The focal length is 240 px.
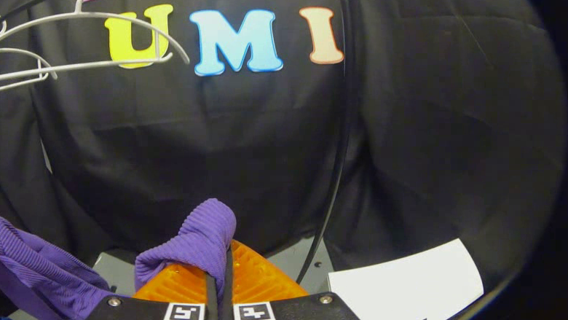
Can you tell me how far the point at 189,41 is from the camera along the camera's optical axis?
742mm

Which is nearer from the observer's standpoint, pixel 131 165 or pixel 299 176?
pixel 131 165

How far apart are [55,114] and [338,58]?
52.31 inches

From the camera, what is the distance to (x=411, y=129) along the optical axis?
0.816m

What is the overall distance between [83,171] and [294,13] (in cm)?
124.8

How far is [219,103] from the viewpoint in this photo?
0.838 m

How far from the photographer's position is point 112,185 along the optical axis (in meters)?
0.820

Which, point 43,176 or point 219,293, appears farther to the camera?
point 43,176

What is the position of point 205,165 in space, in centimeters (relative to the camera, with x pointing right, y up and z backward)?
(-30.9, -2.6, -89.0)

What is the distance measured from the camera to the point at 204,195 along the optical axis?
92.0cm

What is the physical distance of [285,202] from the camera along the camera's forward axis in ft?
3.481

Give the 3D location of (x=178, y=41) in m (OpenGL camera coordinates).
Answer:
(-0.389, 0.530, -0.732)

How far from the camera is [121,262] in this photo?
90.6 cm

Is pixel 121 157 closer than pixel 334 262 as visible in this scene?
Yes

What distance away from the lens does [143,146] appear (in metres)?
0.812

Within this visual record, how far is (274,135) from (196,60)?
45.8 centimetres

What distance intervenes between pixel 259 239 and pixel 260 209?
0.661 feet

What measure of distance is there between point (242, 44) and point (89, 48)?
0.691 metres

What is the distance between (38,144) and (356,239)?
5.505 ft

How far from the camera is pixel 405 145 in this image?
0.849 meters

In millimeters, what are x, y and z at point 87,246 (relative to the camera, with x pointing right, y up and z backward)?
(-1000, -592, -855)
